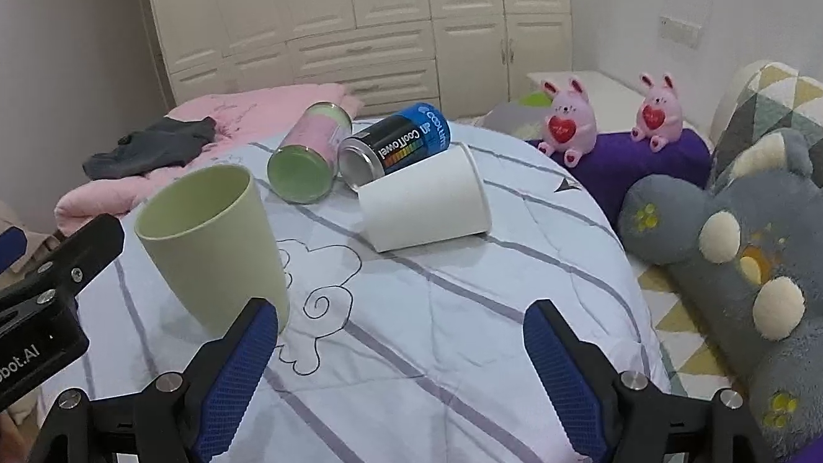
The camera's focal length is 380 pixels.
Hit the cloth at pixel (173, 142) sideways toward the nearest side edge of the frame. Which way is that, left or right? Left
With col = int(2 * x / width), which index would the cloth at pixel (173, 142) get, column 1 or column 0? Column 0
